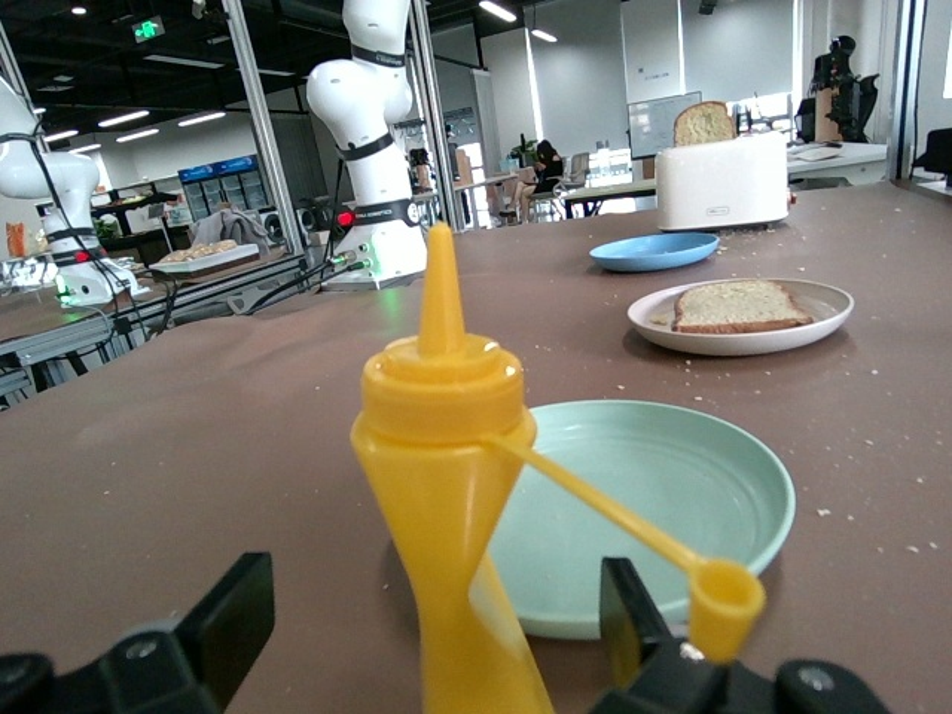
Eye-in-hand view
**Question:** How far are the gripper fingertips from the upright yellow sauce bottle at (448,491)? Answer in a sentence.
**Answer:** The separation between the fingertips and the upright yellow sauce bottle at (448,491) measures 2.0 inches.

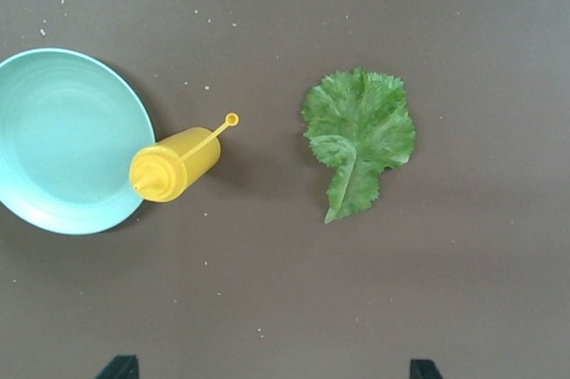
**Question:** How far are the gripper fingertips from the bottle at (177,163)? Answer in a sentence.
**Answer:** The separation between the fingertips and the bottle at (177,163) measures 9.6 inches.

